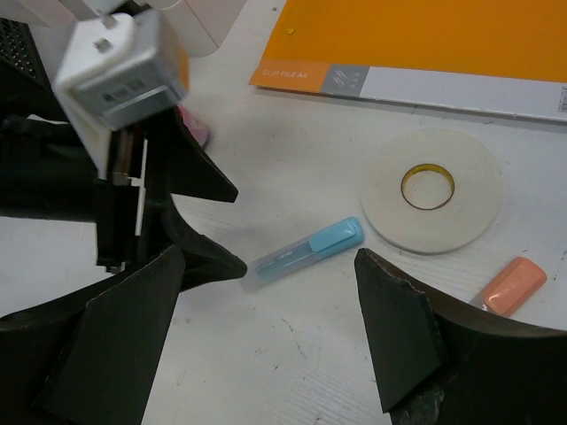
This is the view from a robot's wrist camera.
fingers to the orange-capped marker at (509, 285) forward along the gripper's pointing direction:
3.4 centimetres.
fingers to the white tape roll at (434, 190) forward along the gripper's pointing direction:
11.9 centimetres.
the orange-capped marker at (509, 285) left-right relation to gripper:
Right.
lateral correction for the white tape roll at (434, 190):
Right: 13.1 centimetres.
